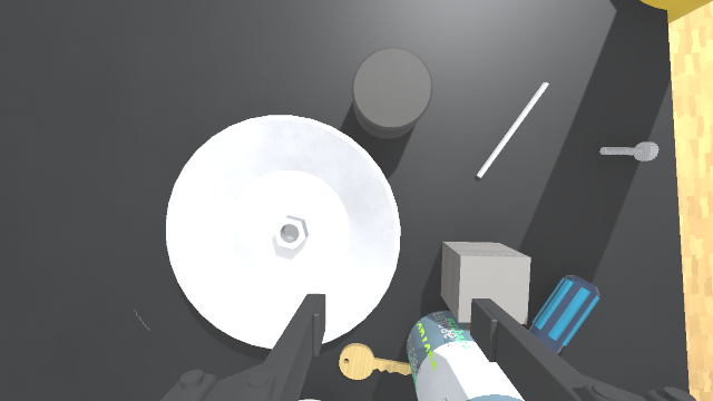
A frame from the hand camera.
How would the gripper need to translate, in its own coordinates, for its tips to touch the key? (Unit: cm)

1 centimeter left, then 7 centimeters down, then 8 centimeters forward

Where does the driver bit at (513,129) sit relative to the end effector, in its frame, along all three axes? (Unit: cm)

8 centimeters right, then 9 centimeters up, then 7 centimeters forward

depth from camera for the bolt
(Unit: cm)

18 centimeters

Which direction and how far sideways to align the fingertips with the cube? (Unit: cm)

5 centimeters right

